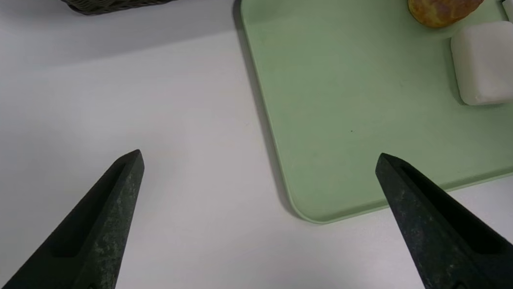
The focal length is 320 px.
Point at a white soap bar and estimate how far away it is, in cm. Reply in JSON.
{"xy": [489, 63], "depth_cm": 32.7}
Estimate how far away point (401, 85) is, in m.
0.347
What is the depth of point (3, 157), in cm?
31.3
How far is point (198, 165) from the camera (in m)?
0.325
